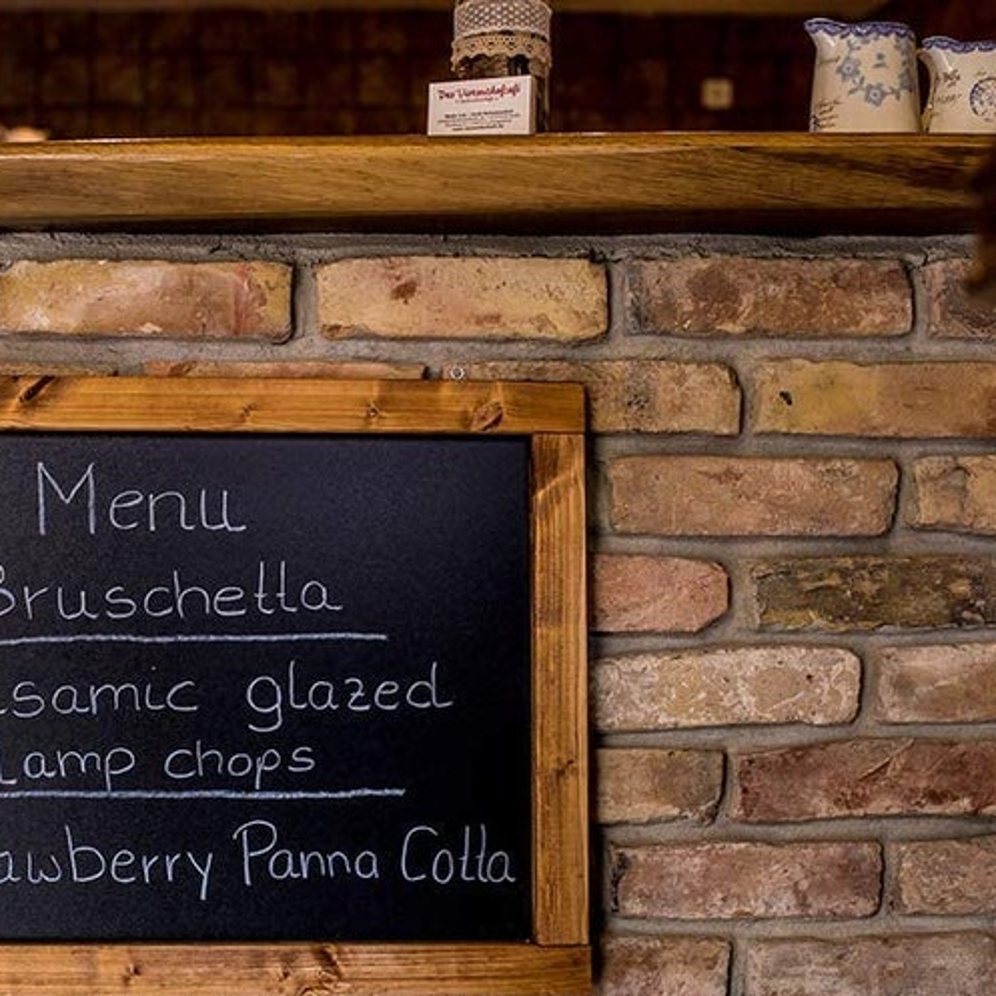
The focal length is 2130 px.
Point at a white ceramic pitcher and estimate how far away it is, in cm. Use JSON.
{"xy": [864, 77], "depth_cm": 171.3}
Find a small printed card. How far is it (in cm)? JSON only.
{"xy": [481, 107], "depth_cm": 169.7}
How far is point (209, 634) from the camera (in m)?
1.790
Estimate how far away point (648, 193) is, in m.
1.708
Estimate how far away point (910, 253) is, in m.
1.812
